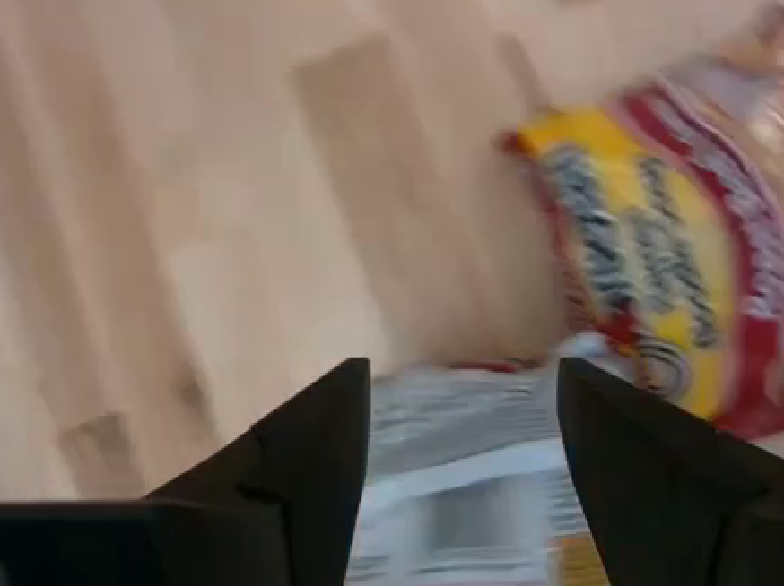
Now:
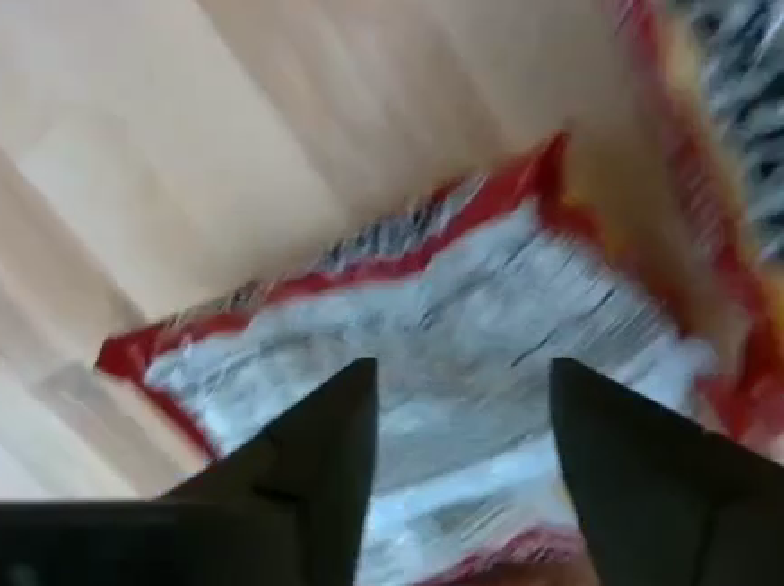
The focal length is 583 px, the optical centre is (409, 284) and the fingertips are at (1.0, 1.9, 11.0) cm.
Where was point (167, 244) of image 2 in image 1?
[258, 342]
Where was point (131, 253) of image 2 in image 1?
[224, 339]
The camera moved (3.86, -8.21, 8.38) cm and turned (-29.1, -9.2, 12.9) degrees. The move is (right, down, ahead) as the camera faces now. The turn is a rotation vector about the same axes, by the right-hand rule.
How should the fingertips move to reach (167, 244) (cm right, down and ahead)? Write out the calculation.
In image 1: (258, 342)
Lens distortion: small
Corrected for the turn = (258, 342) rotated by (29.1, 9.2, -12.9) degrees = (331, 61)
Shift in y = 61 - 244 = -183 px
Pixels from centre = 61 - 284 = -223 px
Depth = (focal length * move down - pixels from centre * move ahead) / shift = (583 * (-8.21) - (-223) * 8.38) / (-183) = (-4786.43 - (-1868.74)) / (-183) = -2917.69 / (-183) = 15.9 cm
Right of the camera = (x - centre x) * depth / focal length = (167 - 409) * 15.9 / 583 = -6.6 cm
Down from the camera = (y - centre y) * depth / focal length = (244 - 284) * 15.9 / 583 = -1.1 cm
Offset = (right, down, depth) - fingertips = (-6.6, -1.1, 15.9) - (1.0, 1.9, 11.0) = (-7.6, -3.0, 4.9) cm
Between the fingers? no
